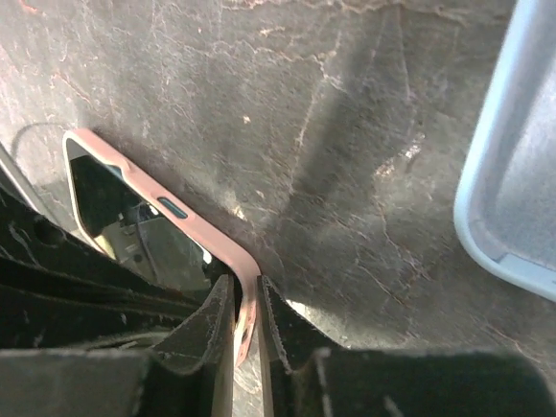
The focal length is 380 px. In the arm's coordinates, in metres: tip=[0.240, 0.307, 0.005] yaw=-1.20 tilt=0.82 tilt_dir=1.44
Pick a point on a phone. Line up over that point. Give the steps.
Phone: at (127, 216)
Where the gripper would land: (248, 283)
Offset right in the picture ≈ -0.084 m
Offset up in the picture ≈ 0.003 m
Picture right, in the arm's axes = (cos(yaw), sin(yaw)) = (cos(-1.20), sin(-1.20)) = (0.362, -0.932)
Picture up, in the arm's axes = (-sin(yaw), cos(yaw)) = (0.932, 0.362)
Move = offset right × picture right + offset up × picture up = -0.084 × (0.362, -0.932) + 0.003 × (0.932, 0.362) = (-0.028, 0.079) m
New position = tip + move = (0.240, 0.307) + (-0.028, 0.079) = (0.212, 0.386) m
Length of the move = √((-0.028)² + 0.079²) = 0.084 m
Already lined up (within 0.02 m)? 0.084 ≥ 0.02, so no
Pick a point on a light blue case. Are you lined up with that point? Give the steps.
Light blue case: at (509, 191)
Where the gripper would land: (248, 283)
Offset right in the picture ≈ 0.074 m
Offset up in the picture ≈ 0.059 m
Picture right, in the arm's axes = (cos(yaw), sin(yaw)) = (cos(-1.20), sin(-1.20)) = (0.362, -0.932)
Picture up, in the arm's axes = (-sin(yaw), cos(yaw)) = (0.932, 0.362)
Move = offset right × picture right + offset up × picture up = 0.074 × (0.362, -0.932) + 0.059 × (0.932, 0.362) = (0.082, -0.048) m
New position = tip + move = (0.240, 0.307) + (0.082, -0.048) = (0.322, 0.259) m
Length of the move = √(0.082² + (-0.048)²) = 0.095 m
Lined up (within 0.02 m)? 0.095 ≥ 0.02, so no
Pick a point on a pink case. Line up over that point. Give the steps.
Pink case: at (218, 243)
Where the gripper would land: (248, 283)
Offset right in the picture ≈ -0.017 m
Offset up in the picture ≈ 0.011 m
Picture right, in the arm's axes = (cos(yaw), sin(yaw)) = (cos(-1.20), sin(-1.20)) = (0.362, -0.932)
Picture up, in the arm's axes = (-sin(yaw), cos(yaw)) = (0.932, 0.362)
Move = offset right × picture right + offset up × picture up = -0.017 × (0.362, -0.932) + 0.011 × (0.932, 0.362) = (0.004, 0.020) m
New position = tip + move = (0.240, 0.307) + (0.004, 0.020) = (0.244, 0.327) m
Length of the move = √(0.004² + 0.020²) = 0.02040 m
Already lined up (within 0.02 m)? 0.02040 ≥ 0.02, so no
